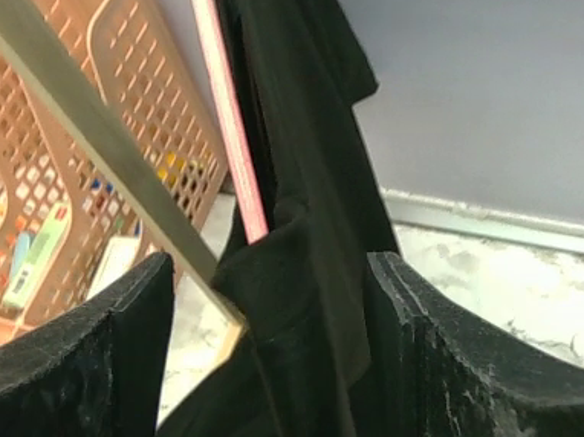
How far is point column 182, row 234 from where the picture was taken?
roughly 43.0 centimetres

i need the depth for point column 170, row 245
roughly 42.3 centimetres

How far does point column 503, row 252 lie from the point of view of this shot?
roughly 57.9 centimetres

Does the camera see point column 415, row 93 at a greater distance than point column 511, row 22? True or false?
true

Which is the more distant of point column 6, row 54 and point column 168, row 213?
point column 168, row 213

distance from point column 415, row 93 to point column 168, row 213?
roughly 23.4 centimetres

